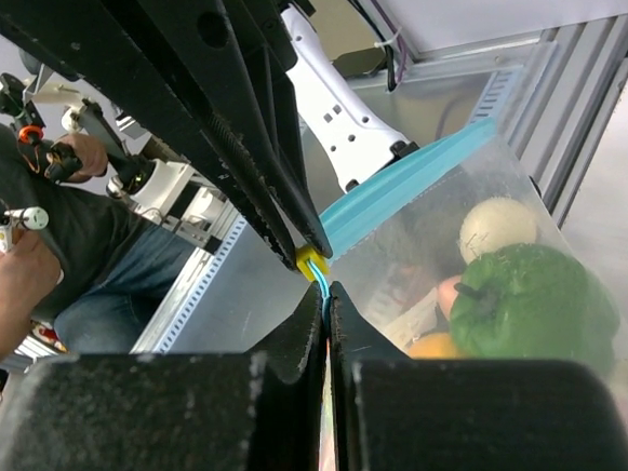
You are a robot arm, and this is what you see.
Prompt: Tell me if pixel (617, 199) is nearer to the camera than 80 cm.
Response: yes

